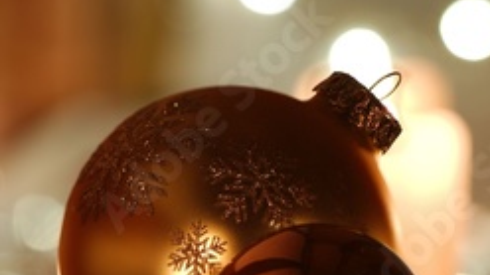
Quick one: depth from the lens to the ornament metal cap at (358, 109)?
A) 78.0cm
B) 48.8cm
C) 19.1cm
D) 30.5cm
B
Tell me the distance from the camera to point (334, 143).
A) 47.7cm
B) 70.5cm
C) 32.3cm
A
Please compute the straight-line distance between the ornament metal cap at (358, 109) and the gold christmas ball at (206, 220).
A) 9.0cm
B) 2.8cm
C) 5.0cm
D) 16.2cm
C
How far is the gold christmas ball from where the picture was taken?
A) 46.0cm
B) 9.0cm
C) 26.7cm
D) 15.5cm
A
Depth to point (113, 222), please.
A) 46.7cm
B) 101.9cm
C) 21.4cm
A
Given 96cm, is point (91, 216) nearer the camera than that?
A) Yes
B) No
A
